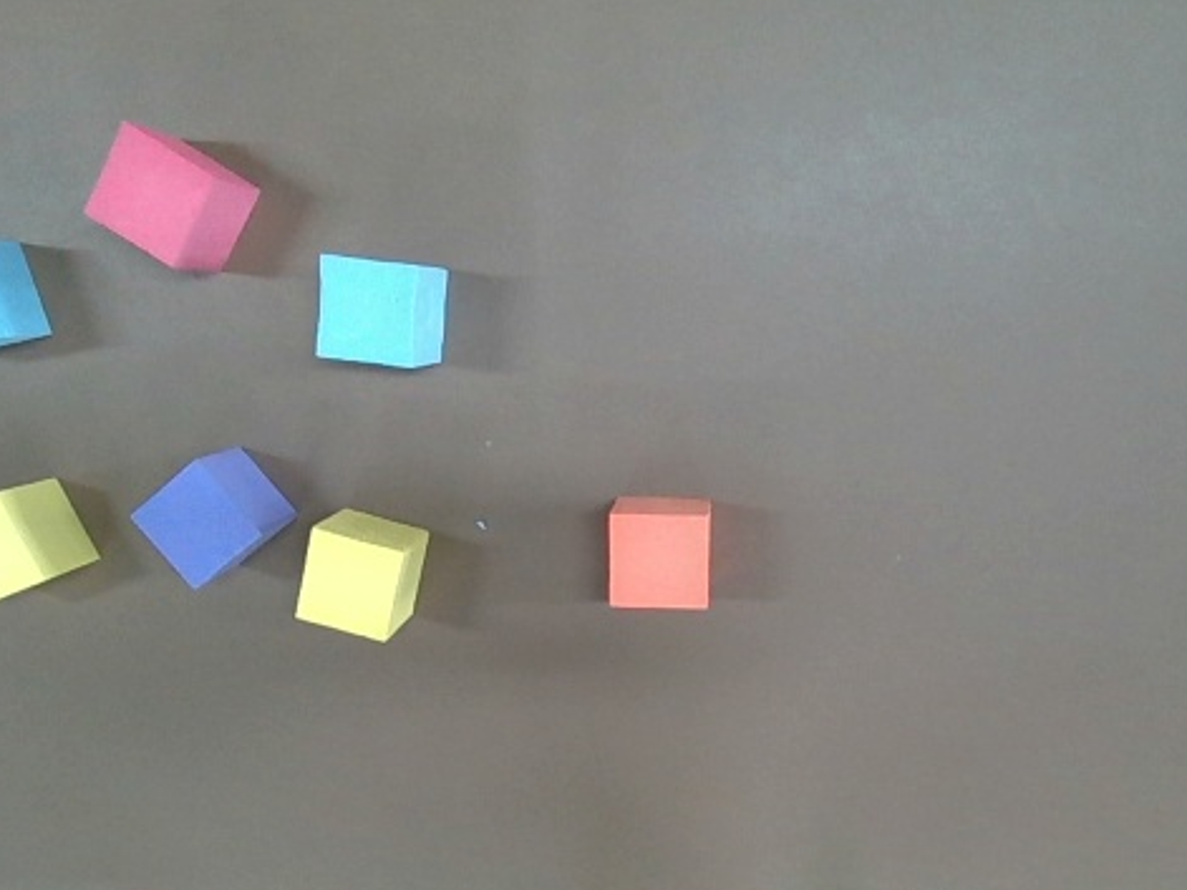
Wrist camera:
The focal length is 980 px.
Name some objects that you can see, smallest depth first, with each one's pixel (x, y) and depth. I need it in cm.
pink cube: [162, 195], 55.8 cm
blue cube: [391, 313], 57.0 cm
orange cube: [659, 545], 60.0 cm
blue cube: [223, 508], 60.5 cm
yellow cube: [361, 576], 61.1 cm

